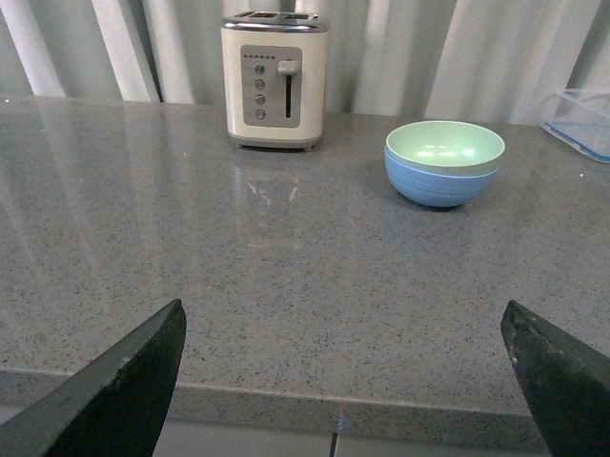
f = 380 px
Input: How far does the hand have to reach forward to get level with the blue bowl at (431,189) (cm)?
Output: 31.1cm.
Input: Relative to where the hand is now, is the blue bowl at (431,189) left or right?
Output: Hmm, right.
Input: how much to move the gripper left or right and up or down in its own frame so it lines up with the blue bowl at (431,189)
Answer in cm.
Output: It's 13.1cm right and 9.8cm down.
